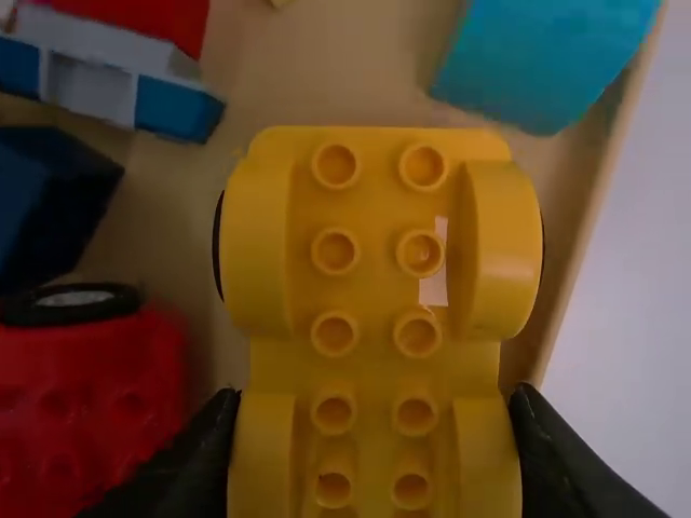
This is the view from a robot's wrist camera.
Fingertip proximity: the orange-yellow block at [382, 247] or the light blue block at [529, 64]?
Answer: the orange-yellow block
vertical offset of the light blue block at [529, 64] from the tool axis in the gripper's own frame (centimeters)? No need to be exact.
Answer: 7 centimetres up
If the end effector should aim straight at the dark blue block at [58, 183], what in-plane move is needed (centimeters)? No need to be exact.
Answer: 6 centimetres to the left, 5 centimetres up
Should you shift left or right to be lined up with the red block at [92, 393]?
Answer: left
